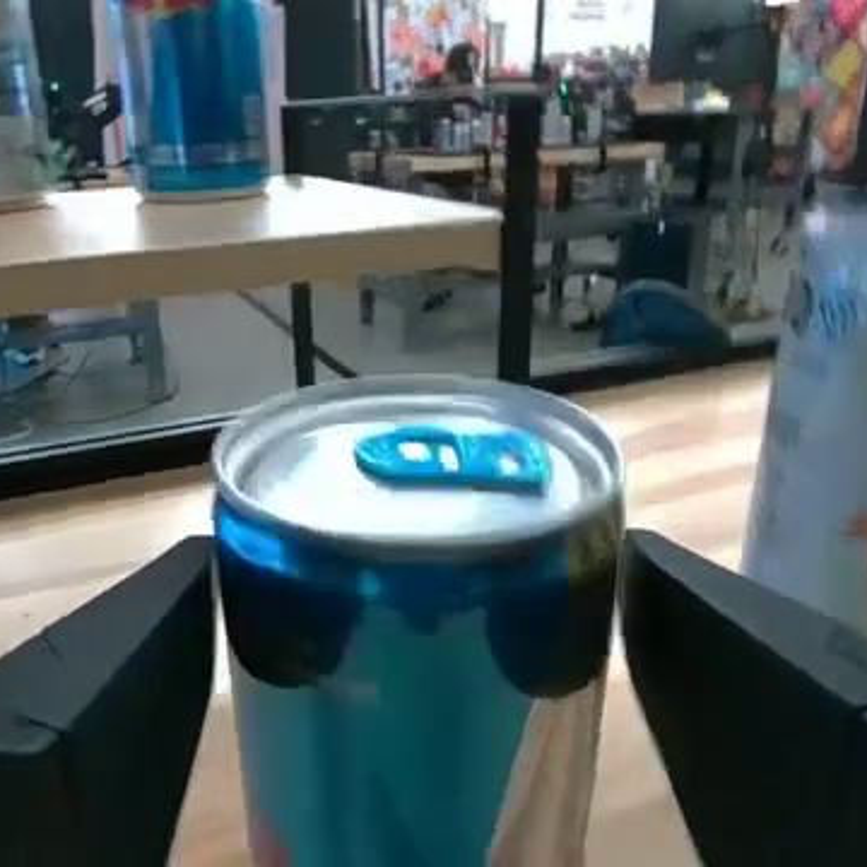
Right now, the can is 3 cm from the gripper tips.
